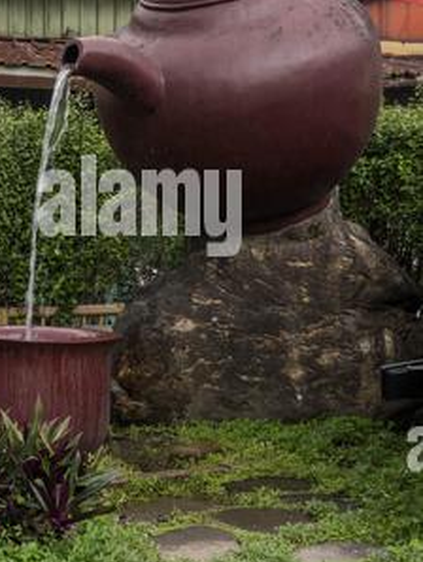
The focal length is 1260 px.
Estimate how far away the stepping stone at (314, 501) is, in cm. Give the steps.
Edge pixels: (280, 499), (356, 503)
True size ≈ 33.8 cm
Size in the image = √((356 − 280)² + (503 − 499)²) = 76 px
Distance from the camera = focal length × true size ÷ size in the image = 1260 × 33.8 ÷ 76 = 560.4 cm
